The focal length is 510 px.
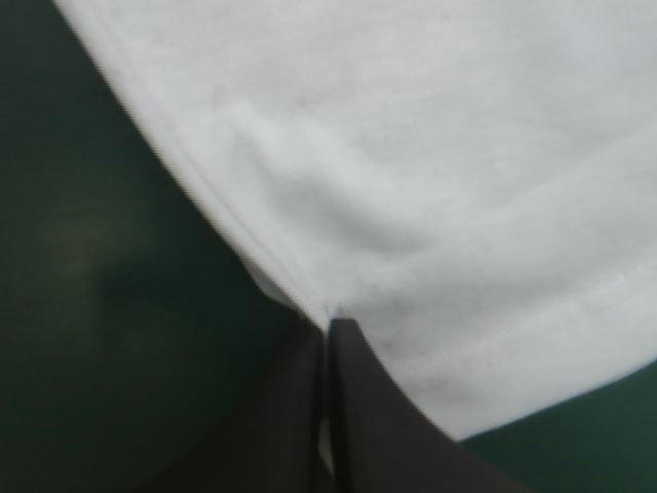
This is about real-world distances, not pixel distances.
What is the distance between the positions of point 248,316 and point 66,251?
0.140 ft

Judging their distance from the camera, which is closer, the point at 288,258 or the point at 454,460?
the point at 454,460

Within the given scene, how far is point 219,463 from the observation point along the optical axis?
0.064 m

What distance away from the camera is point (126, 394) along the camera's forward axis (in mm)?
123

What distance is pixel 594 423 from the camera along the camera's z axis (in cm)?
13.0

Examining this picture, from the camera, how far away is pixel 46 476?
128 millimetres

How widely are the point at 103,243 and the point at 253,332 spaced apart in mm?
39

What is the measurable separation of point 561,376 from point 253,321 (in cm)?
7.4

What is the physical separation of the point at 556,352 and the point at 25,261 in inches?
4.91

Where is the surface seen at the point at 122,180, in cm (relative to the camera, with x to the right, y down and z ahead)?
(-4.3, -0.9, 11.0)

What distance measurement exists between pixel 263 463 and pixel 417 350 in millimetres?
67

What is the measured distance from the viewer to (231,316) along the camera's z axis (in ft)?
0.390

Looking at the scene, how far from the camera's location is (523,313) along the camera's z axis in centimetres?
12.6

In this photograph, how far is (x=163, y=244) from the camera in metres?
0.114

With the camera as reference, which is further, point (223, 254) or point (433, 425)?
point (223, 254)

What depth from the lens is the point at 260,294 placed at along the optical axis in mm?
118

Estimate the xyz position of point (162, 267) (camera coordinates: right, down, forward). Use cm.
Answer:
(-3.6, 1.0, 11.5)

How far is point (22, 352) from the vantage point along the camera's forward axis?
119mm

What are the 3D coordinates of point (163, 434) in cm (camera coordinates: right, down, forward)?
(-4.0, 5.3, 12.6)

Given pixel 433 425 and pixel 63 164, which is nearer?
pixel 433 425
